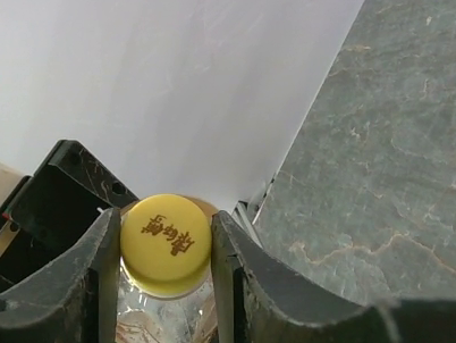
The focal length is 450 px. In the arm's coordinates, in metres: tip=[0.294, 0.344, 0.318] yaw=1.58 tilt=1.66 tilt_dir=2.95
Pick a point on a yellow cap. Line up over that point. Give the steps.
Yellow cap: at (166, 228)
Spot straight below the gripper: right of the image
Offset right in the image ≈ 0.005 m, ignoring height (the point only appears left of the landing spot because of the viewpoint)
Offset up in the image ≈ -0.009 m
Image right, in the arm's axes = (cos(yaw), sin(yaw)) = (cos(1.58), sin(1.58)) = (-0.009, 1.000)
Image up, in the arm's axes = (-sin(yaw), cos(yaw)) = (-1.000, -0.009)
Move = offset right × image right + offset up × image up = 0.005 × (-0.009, 1.000) + (-0.009) × (-1.000, -0.009) = (0.009, 0.005) m
Goal = tip + move = (0.294, 0.344) + (0.009, 0.005) = (0.303, 0.349) m
Length of the move = √(0.009² + 0.005²) = 0.010 m
Lined up already (within 0.02 m)? 0.010 < 0.02, so yes
